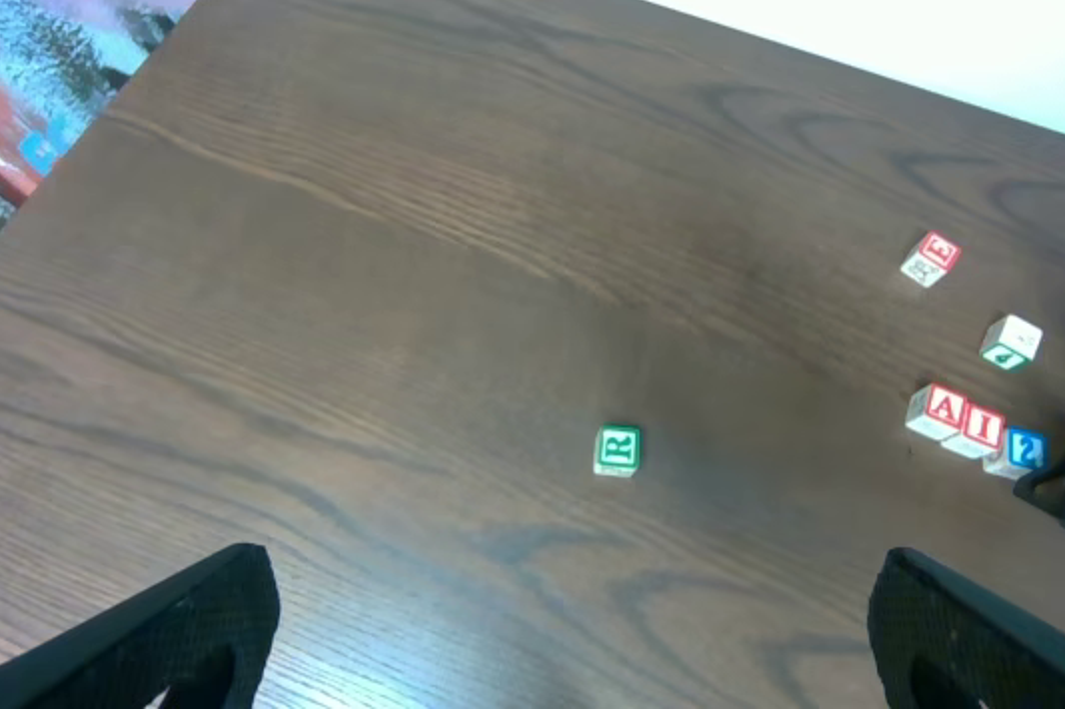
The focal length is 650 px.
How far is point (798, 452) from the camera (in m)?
0.51
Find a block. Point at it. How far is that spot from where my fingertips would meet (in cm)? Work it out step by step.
Where the fingertips would meet: at (561, 579), depth ≈ 9.5 cm
Block: at (938, 406), depth ≈ 49.6 cm
Forward = object depth - fingertip depth = 49.6 - 9.5 = 40.1 cm
Right of the fingertips ≈ 28.5 cm
Down from the fingertips ≈ 1.0 cm
Total distance = sqrt(forward^2 + right^2 + down^2) = sqrt(40.1^2 + 28.5^2 + 1.0^2) = 49.2 cm
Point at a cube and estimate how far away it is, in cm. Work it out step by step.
Position in the image: (1014, 338)
Edges: (999, 367), (1022, 320)
Size in the image = sqrt((1022 - 999)^2 + (367 - 320)^2) = 52 px
Actual size ≈ 4.1 cm
Distance = focal length * actual size / size in the image = 650 * 4.1 / 52 = 51.2 cm
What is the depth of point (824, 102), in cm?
64.2
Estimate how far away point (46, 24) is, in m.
0.76
